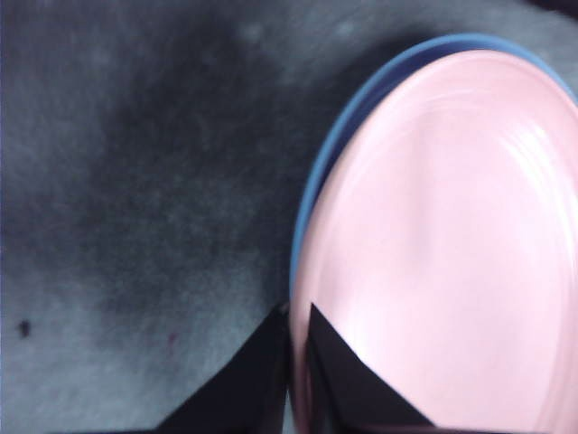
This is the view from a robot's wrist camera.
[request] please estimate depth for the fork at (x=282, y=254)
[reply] Not in this picture.
[request] the depth at the point at (x=262, y=186)?
[reply] 16cm.
[request] Please estimate how far the pink plate at (x=442, y=262) lies from the point at (x=470, y=33).
[reply] 12cm.
